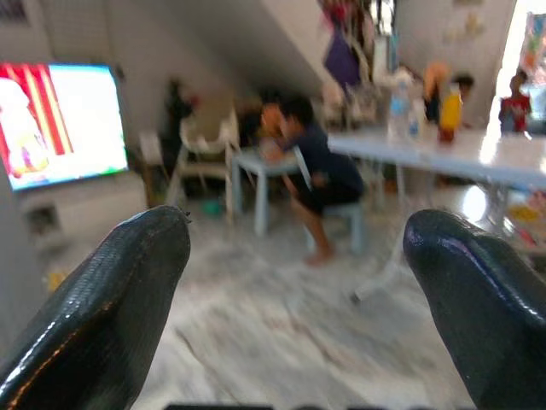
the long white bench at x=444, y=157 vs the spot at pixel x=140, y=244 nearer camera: The spot at pixel x=140, y=244.
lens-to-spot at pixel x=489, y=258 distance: 7.0 centimeters.
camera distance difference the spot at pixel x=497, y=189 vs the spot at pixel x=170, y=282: 108.8 centimeters.
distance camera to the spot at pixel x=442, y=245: 8.2 centimeters.
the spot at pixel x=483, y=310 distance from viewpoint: 6.8 centimeters.
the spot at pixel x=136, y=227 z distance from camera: 7.7 centimeters.
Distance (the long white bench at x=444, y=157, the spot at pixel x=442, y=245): 105.1 centimeters.
